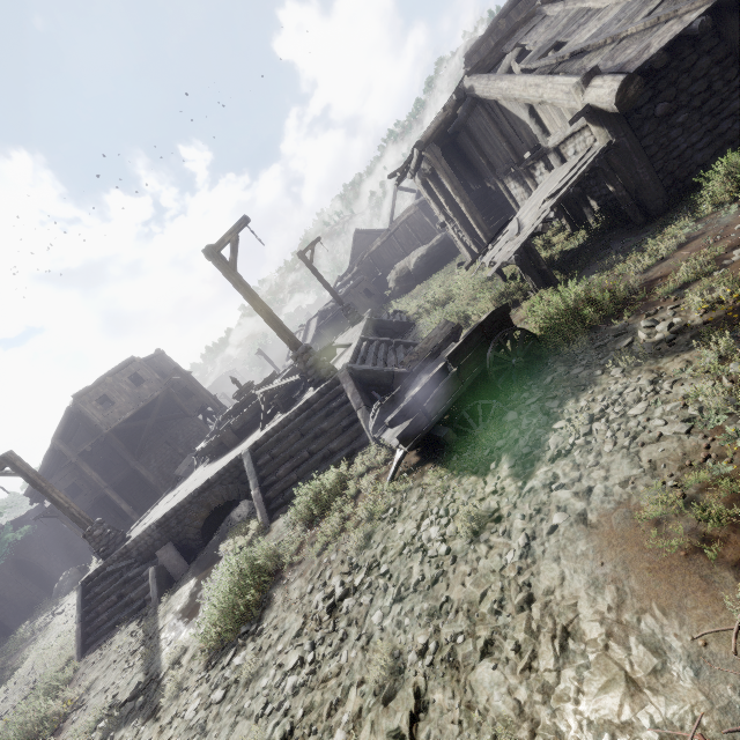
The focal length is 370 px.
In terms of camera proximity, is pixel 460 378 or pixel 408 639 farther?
pixel 460 378

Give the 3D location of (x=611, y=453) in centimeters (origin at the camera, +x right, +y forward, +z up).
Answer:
(251, 385, -87)

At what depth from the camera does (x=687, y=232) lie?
6445 mm

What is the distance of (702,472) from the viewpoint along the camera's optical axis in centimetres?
297

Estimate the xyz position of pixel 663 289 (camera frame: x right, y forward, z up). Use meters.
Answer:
(4.26, 5.38, 1.17)

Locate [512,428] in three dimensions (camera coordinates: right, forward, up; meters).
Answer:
(2.08, 5.39, -0.85)

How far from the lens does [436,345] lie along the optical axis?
315 inches

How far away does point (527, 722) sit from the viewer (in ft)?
8.37

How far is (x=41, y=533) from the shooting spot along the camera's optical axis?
2962 centimetres

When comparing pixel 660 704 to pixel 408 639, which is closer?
pixel 660 704

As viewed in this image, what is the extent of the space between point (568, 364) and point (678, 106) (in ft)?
21.2

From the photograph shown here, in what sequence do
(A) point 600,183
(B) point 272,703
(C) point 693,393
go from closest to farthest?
(C) point 693,393
(B) point 272,703
(A) point 600,183

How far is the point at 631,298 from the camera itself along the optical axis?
596 cm

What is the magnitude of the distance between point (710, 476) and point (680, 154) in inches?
317

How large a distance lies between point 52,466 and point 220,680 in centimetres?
3054

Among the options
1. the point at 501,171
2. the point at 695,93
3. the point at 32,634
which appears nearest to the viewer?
the point at 695,93

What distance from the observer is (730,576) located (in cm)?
243

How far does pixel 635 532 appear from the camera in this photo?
120 inches

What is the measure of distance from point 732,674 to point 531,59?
12941mm

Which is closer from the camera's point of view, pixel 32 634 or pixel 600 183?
pixel 600 183

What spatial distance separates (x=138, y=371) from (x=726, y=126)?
101 feet

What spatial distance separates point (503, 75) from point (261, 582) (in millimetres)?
13668

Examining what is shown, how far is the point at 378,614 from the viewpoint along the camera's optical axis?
14.0ft
